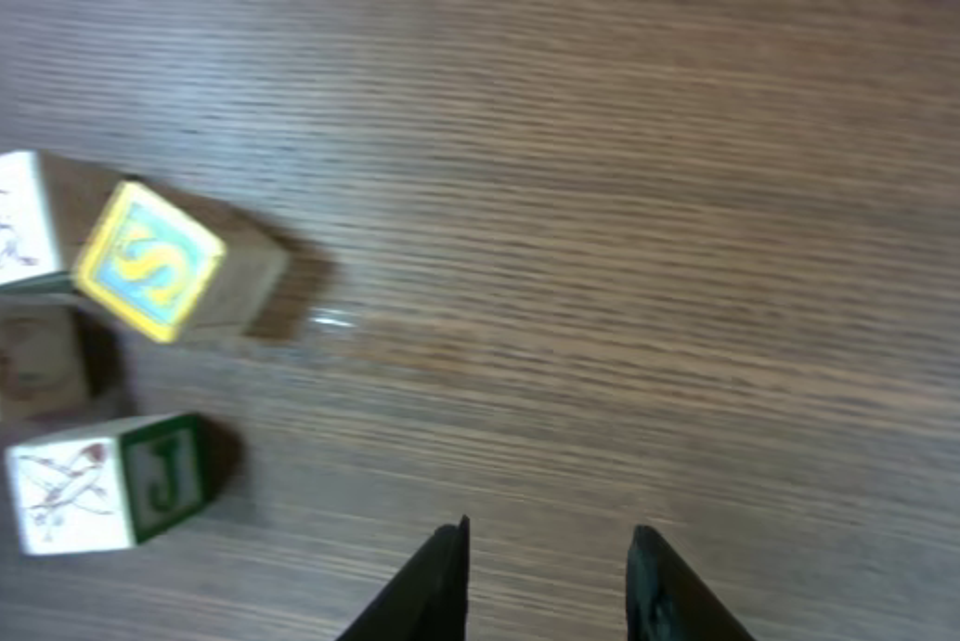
Input: If you pull the aeroplane cube at <36, 194> toward the centre of the photo, on which side of it are you, left or right?
Output: right
Input: The aeroplane cube at <36, 194> would end up on which side, right or left, if the picture were turned through 360°?
Output: left
